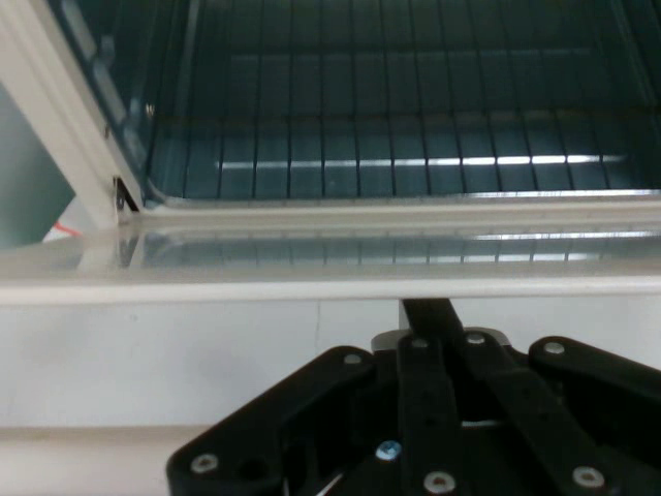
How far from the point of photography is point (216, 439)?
0.113 meters

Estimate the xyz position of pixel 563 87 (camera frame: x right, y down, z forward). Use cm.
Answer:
(18.4, -12.7, 50.0)

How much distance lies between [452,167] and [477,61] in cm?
11.2

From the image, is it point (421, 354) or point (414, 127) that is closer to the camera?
point (421, 354)

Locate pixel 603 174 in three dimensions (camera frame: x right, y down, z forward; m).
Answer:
(0.198, -0.053, 0.458)

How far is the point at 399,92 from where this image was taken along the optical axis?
19.71 inches

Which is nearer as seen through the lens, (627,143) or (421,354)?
(421,354)

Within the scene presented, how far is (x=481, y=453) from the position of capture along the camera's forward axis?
111 millimetres

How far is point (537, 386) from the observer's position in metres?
0.120

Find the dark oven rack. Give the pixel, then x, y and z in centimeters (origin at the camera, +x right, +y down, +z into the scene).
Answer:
(414, 125), at (6.4, -9.4, 48.3)

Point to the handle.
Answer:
[103,461]

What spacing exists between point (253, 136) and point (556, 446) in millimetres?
407

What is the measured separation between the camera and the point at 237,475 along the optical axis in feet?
0.337

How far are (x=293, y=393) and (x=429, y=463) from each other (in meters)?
0.037

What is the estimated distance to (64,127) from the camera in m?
0.304

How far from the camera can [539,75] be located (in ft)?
1.659

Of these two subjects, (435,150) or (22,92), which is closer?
(22,92)

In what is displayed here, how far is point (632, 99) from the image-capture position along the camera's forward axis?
49.2 centimetres

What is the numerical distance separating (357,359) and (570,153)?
380 millimetres
